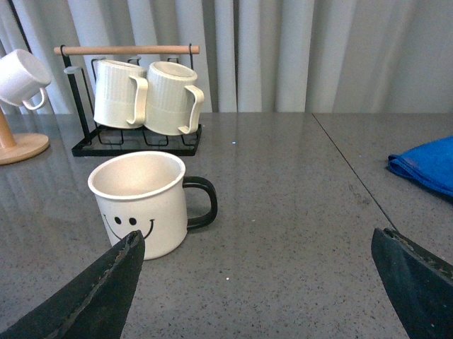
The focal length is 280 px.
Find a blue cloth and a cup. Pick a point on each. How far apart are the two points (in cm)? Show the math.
Blue cloth: at (427, 164), depth ≈ 42.5 cm
Cup: at (137, 186), depth ≈ 32.9 cm
Difference in the image plane ≈ 41.0 cm
Depth difference = 42.5 − 32.9 = 9.6 cm
Distance = √(difference in the image plane² + depth difference²) = √(41.0² + 9.6²) = 42.1 cm
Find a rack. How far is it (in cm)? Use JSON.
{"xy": [102, 141], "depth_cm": 56.1}
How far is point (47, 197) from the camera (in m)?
0.400
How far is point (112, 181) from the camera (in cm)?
30.7
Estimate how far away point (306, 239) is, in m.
0.322
